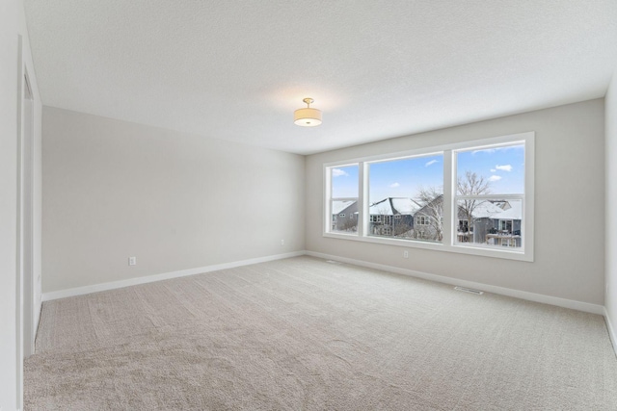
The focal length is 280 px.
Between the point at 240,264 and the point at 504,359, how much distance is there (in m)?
4.44

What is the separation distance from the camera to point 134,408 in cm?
175

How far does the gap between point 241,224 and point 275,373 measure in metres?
3.84

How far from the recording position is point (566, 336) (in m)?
2.71

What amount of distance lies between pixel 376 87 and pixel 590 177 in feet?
9.06

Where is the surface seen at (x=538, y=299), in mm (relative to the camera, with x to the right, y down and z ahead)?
(2966, 1219, 3641)

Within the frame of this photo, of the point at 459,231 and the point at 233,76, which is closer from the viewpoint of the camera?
the point at 233,76

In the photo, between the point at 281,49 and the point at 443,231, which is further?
the point at 443,231

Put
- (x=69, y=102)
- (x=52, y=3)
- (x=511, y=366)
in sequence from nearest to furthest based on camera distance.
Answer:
(x=52, y=3)
(x=511, y=366)
(x=69, y=102)

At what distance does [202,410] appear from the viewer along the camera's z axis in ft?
5.69

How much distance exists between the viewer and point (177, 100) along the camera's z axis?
134 inches

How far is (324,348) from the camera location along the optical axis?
2471 mm

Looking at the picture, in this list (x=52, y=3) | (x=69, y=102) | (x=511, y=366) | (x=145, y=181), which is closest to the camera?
(x=52, y=3)

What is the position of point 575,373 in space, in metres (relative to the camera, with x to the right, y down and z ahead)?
(2.01, 1.27, 2.13)

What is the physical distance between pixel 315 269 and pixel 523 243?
3.21 metres

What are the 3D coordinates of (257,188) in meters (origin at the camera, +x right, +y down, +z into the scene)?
(-1.07, -0.37, 5.96)

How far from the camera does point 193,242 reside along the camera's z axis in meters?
4.98

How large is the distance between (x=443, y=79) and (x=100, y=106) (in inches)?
162

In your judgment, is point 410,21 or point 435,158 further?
point 435,158

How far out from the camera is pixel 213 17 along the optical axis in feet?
6.31

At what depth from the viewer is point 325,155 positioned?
6465mm

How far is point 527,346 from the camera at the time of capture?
252cm

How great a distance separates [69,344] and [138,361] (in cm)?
83
